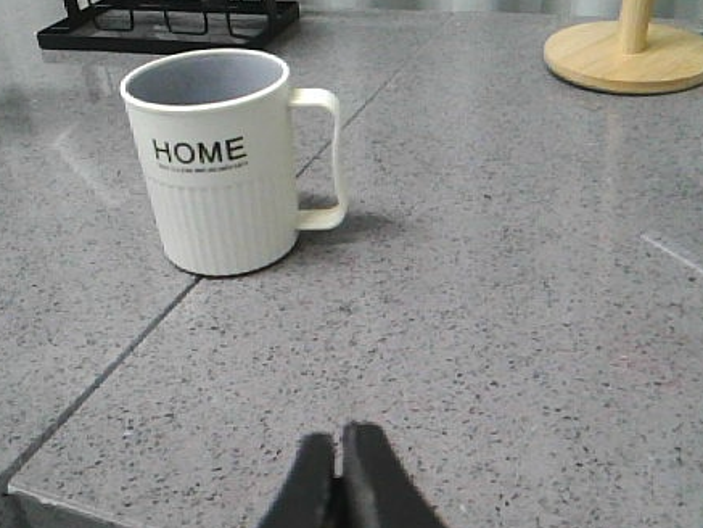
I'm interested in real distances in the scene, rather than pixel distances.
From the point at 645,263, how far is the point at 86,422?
0.917ft

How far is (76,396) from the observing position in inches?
13.54

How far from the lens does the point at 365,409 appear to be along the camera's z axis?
32.9cm

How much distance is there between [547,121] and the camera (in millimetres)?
555

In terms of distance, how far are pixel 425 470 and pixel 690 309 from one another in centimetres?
15.9

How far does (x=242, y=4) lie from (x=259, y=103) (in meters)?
0.47

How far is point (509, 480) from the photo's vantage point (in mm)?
294

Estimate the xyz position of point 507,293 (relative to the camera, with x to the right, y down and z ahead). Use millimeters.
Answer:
(77, 15, 391)

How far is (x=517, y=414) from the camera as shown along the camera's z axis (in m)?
0.32

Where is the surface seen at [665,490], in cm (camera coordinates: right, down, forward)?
(11.2, 8.1, 28.7)

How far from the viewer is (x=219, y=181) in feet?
1.24

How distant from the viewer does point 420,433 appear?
31.6 cm

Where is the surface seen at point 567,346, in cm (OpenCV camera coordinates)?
(9.6, 3.7, 35.5)

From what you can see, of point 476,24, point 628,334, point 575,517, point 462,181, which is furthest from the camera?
point 476,24

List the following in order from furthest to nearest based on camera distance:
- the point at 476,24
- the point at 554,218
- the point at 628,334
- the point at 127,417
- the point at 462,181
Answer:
the point at 476,24 > the point at 462,181 > the point at 554,218 > the point at 628,334 > the point at 127,417

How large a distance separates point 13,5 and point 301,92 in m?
0.64

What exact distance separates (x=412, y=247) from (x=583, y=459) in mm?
163

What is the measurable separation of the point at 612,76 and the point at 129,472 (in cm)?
44.7

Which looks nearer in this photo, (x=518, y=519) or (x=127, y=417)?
(x=518, y=519)

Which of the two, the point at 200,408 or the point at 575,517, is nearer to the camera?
the point at 575,517

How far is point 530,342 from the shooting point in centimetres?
35.9

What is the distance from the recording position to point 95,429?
1.074ft

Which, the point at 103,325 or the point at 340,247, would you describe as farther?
the point at 340,247
